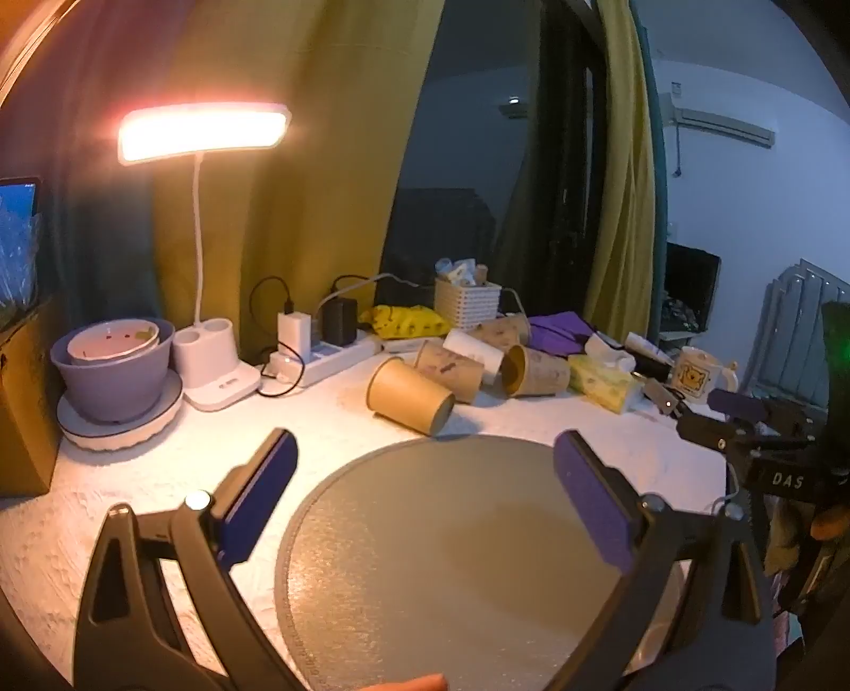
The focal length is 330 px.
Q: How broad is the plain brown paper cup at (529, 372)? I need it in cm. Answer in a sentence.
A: Side to side, the width of the plain brown paper cup at (529, 372) is about 6.1 centimetres.
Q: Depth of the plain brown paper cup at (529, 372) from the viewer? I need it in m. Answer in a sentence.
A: Seen from the camera, the plain brown paper cup at (529, 372) lies at a depth of 0.404 metres.
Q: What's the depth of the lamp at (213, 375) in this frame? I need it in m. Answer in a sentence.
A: The lamp at (213, 375) has a depth from the camera of 0.343 metres.
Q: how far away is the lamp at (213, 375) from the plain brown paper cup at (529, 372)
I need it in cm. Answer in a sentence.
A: Taking depth into account, the plain brown paper cup at (529, 372) and the lamp at (213, 375) are 40.2 centimetres apart.
